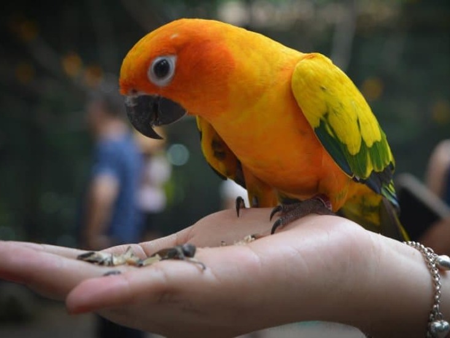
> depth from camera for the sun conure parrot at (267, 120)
About 19.5 in
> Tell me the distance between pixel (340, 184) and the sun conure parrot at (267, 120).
About 2.6 in
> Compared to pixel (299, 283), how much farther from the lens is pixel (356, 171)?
About 4.3 in
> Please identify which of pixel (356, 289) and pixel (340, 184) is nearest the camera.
Pixel (356, 289)
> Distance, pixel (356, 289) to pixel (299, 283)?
About 1.5 in
